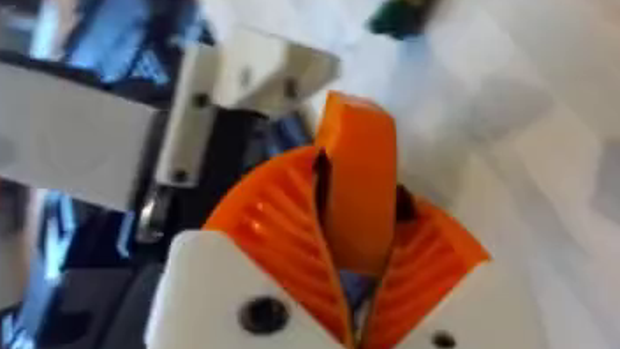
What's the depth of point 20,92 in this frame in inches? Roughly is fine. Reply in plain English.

Point 20,92 lies at roughly 13 inches from the camera.

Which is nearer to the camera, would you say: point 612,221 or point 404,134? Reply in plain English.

Of point 612,221 and point 404,134, nearest the camera position is point 612,221.

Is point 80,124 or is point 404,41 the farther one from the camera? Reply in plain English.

Between point 80,124 and point 404,41, the greater distance from the camera belongs to point 404,41.

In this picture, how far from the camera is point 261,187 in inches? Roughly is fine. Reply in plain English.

Looking through the camera, point 261,187 is about 7 inches away.

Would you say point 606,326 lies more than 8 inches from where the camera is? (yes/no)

yes

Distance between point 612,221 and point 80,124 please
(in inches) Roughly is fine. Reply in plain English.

The distance separating point 612,221 and point 80,124 is roughly 11 inches.

